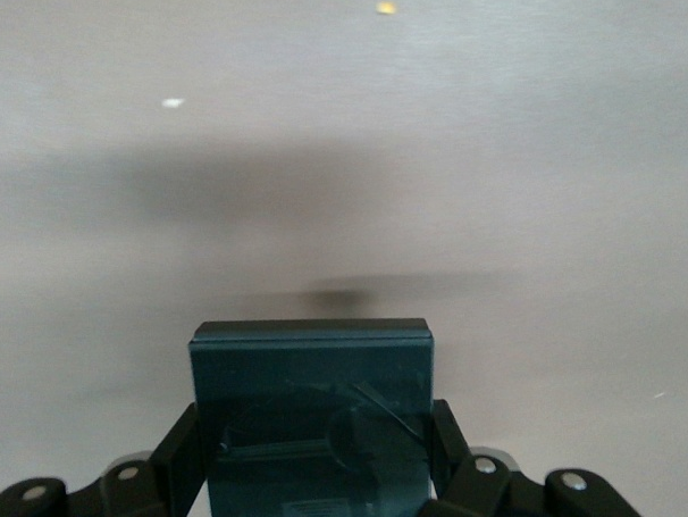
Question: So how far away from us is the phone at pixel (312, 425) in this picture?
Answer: Depth: 13.5 centimetres.

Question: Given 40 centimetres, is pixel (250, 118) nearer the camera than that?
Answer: yes

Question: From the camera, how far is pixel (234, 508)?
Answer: Maybe 14.2 centimetres.

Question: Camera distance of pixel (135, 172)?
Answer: Roughly 16.3 centimetres.

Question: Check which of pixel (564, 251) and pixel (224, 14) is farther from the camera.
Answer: Pixel (564, 251) is more distant.

